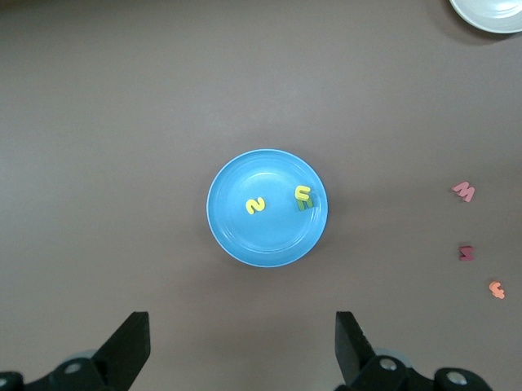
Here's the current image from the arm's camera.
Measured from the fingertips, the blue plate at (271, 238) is 37.8 cm away.
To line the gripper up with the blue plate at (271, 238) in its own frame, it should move 2.3 cm to the right and 3.8 cm down.
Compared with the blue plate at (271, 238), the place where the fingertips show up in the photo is lower.
